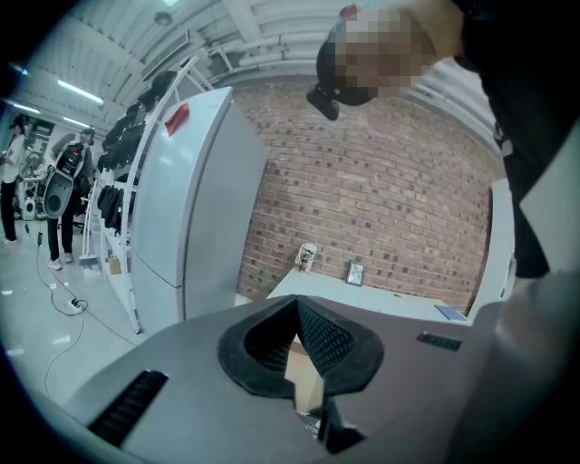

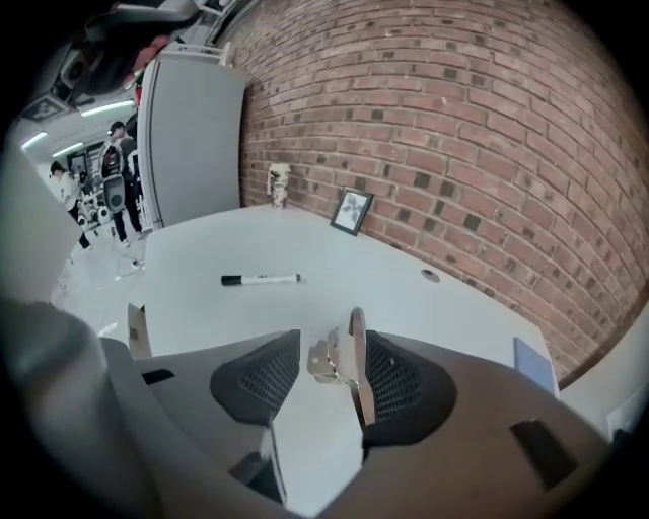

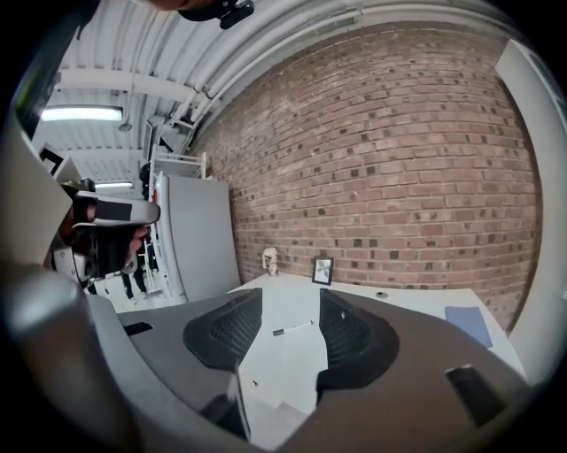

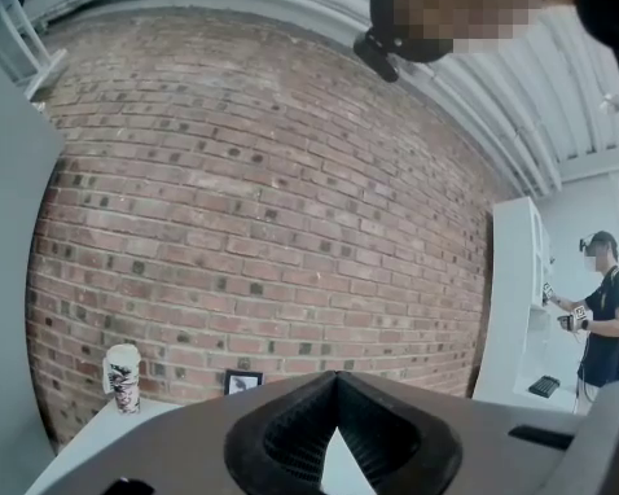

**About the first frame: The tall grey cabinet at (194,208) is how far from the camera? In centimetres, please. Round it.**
45 cm

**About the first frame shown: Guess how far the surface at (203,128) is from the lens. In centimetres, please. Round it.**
38 cm

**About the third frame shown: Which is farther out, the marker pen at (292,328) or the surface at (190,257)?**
the surface at (190,257)

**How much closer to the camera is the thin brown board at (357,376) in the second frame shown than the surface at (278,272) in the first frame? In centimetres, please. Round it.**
79 cm

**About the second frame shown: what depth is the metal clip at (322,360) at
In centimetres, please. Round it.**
17 cm

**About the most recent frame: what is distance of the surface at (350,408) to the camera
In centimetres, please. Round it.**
8 cm

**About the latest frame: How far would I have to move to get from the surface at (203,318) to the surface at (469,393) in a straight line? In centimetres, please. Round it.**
153 cm

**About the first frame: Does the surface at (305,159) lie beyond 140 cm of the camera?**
no

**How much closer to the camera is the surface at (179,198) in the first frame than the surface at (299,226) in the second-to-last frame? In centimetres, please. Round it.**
40 cm

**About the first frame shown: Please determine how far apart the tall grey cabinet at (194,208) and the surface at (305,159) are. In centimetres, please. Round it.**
77 cm

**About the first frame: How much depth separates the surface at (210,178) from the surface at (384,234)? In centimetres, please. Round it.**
32 cm

